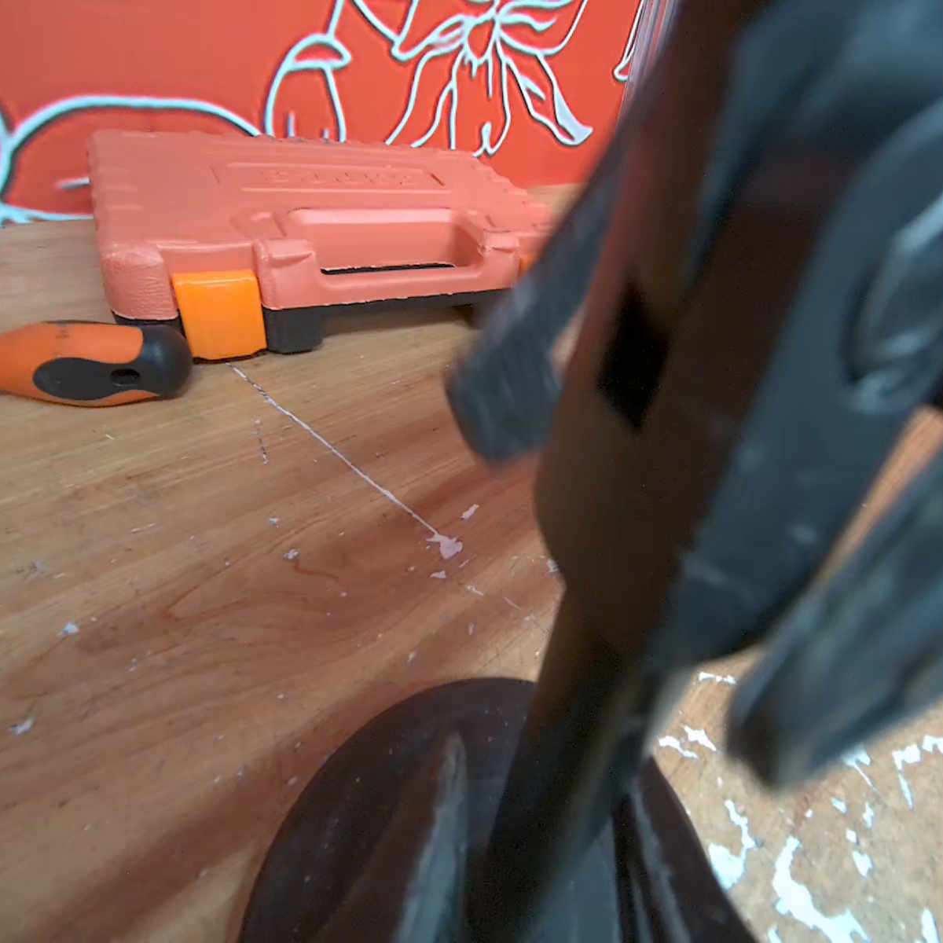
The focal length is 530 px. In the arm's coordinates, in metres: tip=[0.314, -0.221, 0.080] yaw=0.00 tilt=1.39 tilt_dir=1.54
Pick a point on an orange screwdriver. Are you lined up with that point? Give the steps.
Orange screwdriver: pixel (58, 361)
Spot straight below the gripper: (494, 888)
Error right in the picture ~ -0.191 m
Error up in the picture ~ 0.149 m
Picture right, in the arm's axes = (cos(yaw), sin(yaw)) = (cos(0.00), sin(0.00)) = (1.000, 0.000)
Picture up, in the arm's axes = (-sin(yaw), cos(yaw)) = (0.000, 1.000)
Move = error right * picture right + error up * picture up = -0.191 * (1.000, 0.000) + 0.149 * (0.000, 1.000) = (-0.191, 0.149) m
New position = tip + move = (0.314, -0.221) + (-0.191, 0.149) = (0.123, -0.072) m
Length of the move = sqrt((-0.191)**2 + 0.149**2) = 0.242 m
Lined up (within 0.02 m)? 0.242 >= 0.02, so no
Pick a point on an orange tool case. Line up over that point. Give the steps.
Orange tool case: pixel (252, 233)
Spot straight below the gripper: (494, 888)
Error right in the picture ~ -0.141 m
Error up in the picture ~ 0.226 m
Picture right, in the arm's axes = (cos(yaw), sin(yaw)) = (cos(0.00), sin(0.00)) = (1.000, 0.000)
Picture up, in the arm's axes = (-sin(yaw), cos(yaw)) = (0.000, 1.000)
Move = error right * picture right + error up * picture up = -0.141 * (1.000, 0.000) + 0.226 * (0.000, 1.000) = (-0.141, 0.226) m
New position = tip + move = (0.314, -0.221) + (-0.141, 0.226) = (0.173, 0.005) m
Length of the move = sqrt((-0.141)**2 + 0.226**2) = 0.266 m
Lined up already (within 0.02 m)? 0.266 >= 0.02, so no
